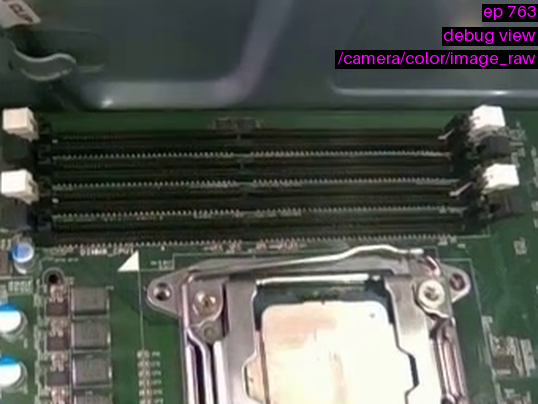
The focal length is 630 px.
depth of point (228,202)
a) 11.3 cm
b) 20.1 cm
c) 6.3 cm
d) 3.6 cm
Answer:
b
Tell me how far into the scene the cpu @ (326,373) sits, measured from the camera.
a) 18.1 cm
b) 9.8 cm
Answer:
a
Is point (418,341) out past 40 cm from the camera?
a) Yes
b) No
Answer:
b
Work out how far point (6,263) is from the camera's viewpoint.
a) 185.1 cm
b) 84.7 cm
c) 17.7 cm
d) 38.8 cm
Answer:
c
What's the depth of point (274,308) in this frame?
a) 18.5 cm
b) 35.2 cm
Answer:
a
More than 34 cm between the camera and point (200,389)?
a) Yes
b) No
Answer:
b
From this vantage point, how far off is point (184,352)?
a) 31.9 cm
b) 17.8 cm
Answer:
b
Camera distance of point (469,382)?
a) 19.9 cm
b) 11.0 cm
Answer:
a
